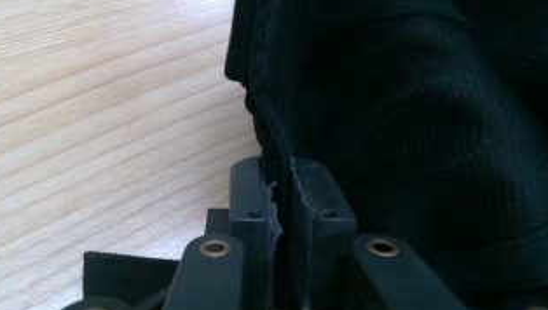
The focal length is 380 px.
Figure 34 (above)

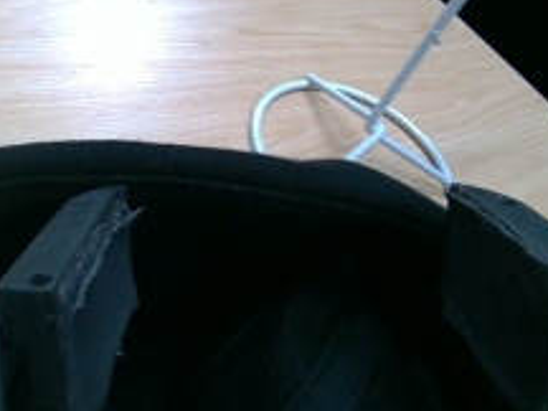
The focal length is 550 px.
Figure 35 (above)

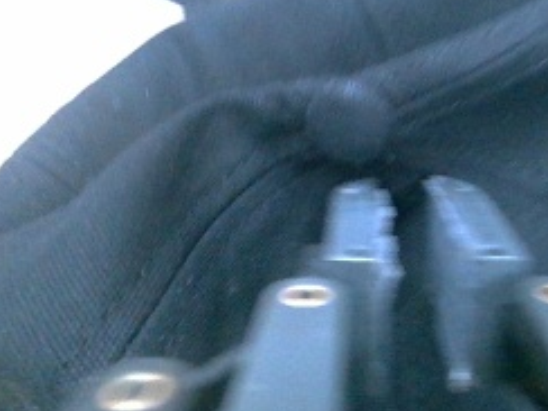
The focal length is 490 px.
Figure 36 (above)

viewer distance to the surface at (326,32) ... 13.6 cm
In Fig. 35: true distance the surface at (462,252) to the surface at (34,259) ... 6.8 cm
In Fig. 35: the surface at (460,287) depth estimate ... 9.6 cm
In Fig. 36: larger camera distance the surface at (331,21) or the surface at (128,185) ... the surface at (331,21)
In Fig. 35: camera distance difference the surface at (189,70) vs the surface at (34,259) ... 24.5 cm
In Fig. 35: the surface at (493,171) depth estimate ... 38.5 cm
